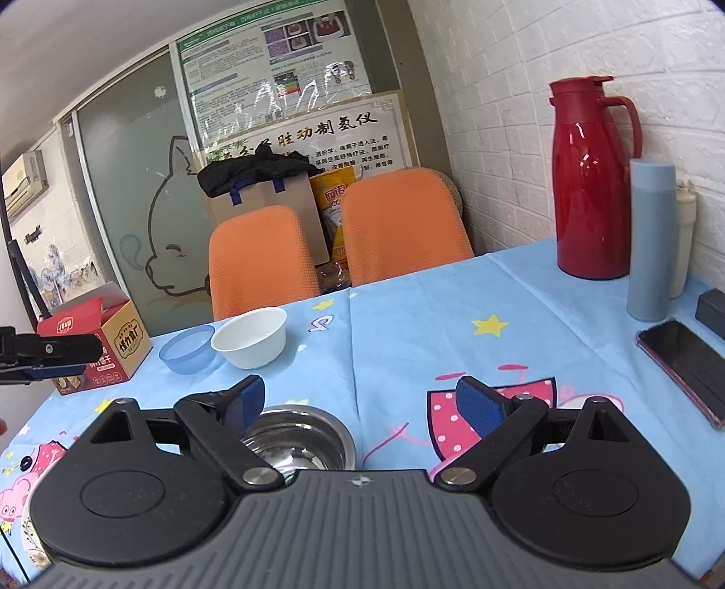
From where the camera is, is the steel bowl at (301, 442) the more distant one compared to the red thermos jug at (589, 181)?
No
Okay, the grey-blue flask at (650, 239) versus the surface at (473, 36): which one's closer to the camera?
The grey-blue flask at (650, 239) sits closer.
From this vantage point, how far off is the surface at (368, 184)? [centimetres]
I'd estimate 99.2 centimetres.
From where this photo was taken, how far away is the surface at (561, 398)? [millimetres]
Maybe 250 millimetres.
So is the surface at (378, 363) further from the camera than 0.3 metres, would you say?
Yes
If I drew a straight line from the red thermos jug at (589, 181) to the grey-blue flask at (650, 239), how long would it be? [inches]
Somewhere around 5.7 inches.
